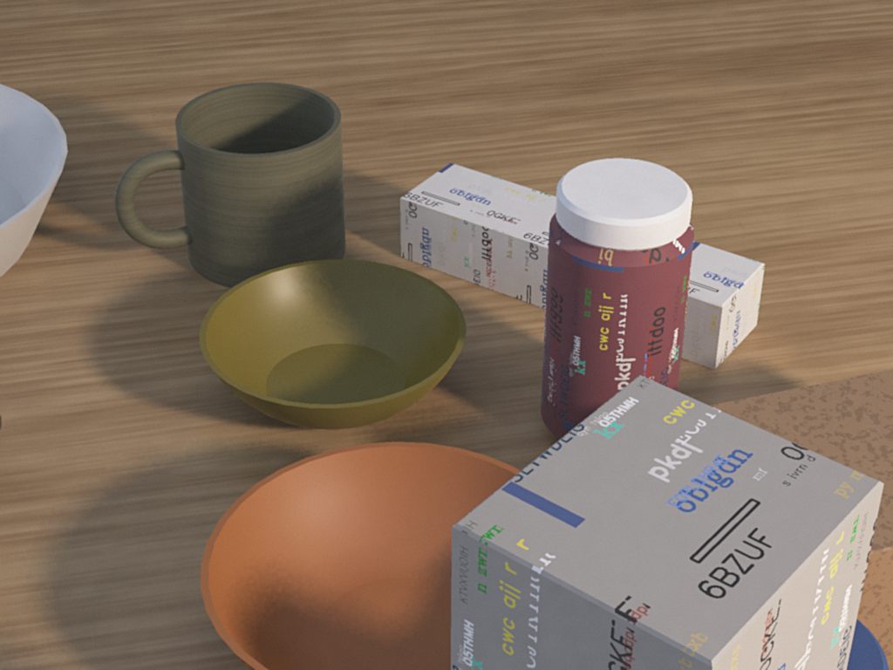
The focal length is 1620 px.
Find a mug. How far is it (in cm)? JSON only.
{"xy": [249, 191], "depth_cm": 80.7}
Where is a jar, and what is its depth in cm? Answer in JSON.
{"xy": [614, 285], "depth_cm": 67.1}
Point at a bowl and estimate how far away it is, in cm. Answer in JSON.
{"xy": [332, 341], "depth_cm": 79.4}
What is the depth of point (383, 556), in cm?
66.3
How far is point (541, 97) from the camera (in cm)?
103.2
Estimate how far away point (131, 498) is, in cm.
70.2
